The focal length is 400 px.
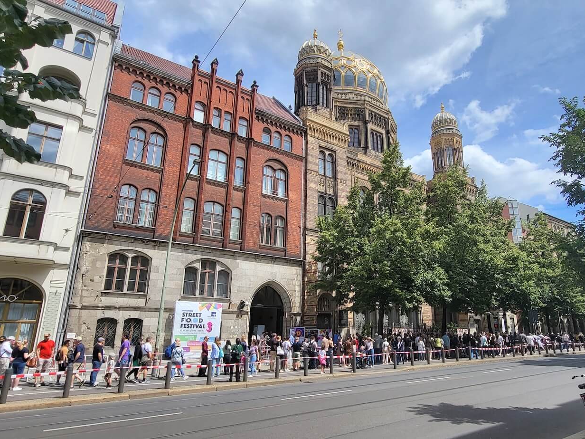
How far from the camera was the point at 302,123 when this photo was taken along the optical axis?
32.6m

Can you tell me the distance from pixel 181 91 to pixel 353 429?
2458cm

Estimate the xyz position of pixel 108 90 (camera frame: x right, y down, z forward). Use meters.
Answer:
(-10.52, -7.44, 24.49)

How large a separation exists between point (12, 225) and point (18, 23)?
1923 centimetres

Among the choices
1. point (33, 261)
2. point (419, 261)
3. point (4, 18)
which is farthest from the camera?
point (419, 261)

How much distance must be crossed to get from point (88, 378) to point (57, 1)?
858 inches

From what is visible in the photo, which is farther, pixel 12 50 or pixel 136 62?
pixel 136 62

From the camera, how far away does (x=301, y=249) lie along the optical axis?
28965 mm

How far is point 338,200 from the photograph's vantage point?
1290 inches

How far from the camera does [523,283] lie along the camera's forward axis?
27.7 metres

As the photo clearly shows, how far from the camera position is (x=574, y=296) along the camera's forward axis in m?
36.2

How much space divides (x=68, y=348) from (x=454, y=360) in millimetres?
20737

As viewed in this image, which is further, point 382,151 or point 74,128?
point 382,151

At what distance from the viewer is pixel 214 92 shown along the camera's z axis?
28.1m

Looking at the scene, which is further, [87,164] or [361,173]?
[361,173]

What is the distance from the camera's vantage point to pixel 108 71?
24726mm

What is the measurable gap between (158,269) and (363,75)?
38.1 m

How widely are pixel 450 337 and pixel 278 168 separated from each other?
1734cm

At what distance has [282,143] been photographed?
30.8 m

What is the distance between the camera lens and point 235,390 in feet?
46.4

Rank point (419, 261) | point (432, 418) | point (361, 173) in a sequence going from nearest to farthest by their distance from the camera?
point (432, 418) → point (419, 261) → point (361, 173)

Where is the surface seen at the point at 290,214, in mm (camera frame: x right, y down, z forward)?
(-27, -360, 29196)

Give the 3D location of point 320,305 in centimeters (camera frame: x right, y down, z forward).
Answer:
(212, 619, 2909)
